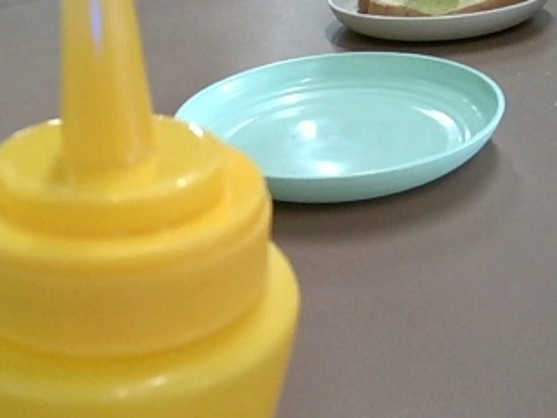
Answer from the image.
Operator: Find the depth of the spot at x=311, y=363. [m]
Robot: 0.262 m.
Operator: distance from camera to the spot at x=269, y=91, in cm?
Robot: Somewhere near 49.7 cm.
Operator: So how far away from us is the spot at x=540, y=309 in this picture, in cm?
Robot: 27.9 cm from the camera.
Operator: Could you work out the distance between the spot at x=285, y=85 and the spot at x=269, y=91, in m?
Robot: approx 0.013 m
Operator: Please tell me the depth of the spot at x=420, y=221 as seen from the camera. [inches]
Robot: Roughly 13.6 in.
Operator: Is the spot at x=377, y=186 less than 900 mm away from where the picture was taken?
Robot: yes
